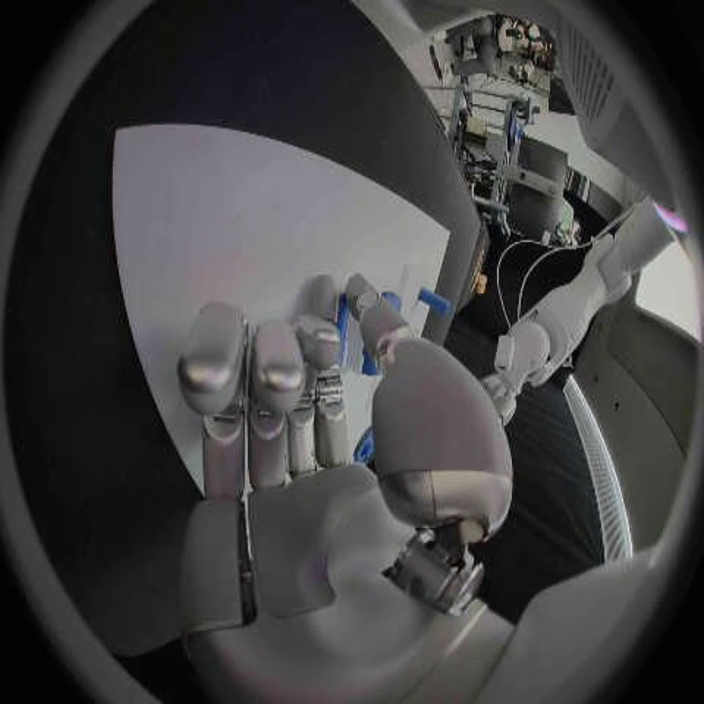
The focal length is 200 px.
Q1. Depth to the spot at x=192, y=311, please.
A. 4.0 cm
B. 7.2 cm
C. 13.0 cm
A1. B

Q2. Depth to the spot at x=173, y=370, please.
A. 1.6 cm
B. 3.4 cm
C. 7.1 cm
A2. C

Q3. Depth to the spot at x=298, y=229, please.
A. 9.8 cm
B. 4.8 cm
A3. A

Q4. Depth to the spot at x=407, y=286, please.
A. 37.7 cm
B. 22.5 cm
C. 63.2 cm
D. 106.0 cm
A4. B

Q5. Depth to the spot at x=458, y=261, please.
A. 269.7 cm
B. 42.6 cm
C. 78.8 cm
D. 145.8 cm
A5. B

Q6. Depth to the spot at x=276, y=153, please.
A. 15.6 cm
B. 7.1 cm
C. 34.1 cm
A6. B

